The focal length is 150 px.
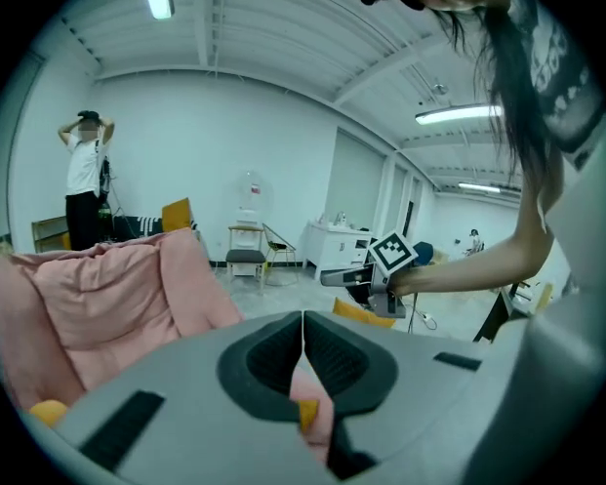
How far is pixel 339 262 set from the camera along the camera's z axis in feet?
7.192

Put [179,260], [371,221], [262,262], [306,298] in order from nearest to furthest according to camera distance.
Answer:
1. [179,260]
2. [262,262]
3. [306,298]
4. [371,221]

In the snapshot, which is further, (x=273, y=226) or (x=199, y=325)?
(x=273, y=226)

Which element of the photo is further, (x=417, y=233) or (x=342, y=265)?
(x=417, y=233)

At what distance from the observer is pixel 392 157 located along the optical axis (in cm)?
270.9

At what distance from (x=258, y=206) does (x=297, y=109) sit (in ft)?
5.120

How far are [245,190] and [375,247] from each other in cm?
170.0

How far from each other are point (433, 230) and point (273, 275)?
575.4 centimetres

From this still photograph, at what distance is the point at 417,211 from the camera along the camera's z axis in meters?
3.678

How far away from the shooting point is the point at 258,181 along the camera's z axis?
1.647 metres

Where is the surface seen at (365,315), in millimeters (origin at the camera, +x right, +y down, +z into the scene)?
(378, 444, 802)

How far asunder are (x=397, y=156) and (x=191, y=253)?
4.067m

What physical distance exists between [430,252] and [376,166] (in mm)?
2045

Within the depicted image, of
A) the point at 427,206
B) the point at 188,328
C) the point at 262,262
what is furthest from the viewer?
the point at 427,206

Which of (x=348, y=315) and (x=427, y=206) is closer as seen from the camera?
(x=348, y=315)

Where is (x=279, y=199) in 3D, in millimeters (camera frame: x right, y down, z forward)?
(-326, -601, 1985)

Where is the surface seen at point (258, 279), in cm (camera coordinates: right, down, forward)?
(-57.7, 48.0, 182.0)

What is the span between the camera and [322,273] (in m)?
2.278

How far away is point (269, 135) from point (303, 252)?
181.2cm

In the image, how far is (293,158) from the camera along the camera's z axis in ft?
6.217

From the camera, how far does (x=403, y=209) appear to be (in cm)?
339.5

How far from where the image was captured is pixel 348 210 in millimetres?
2658

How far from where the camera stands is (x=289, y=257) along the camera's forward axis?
2306 mm
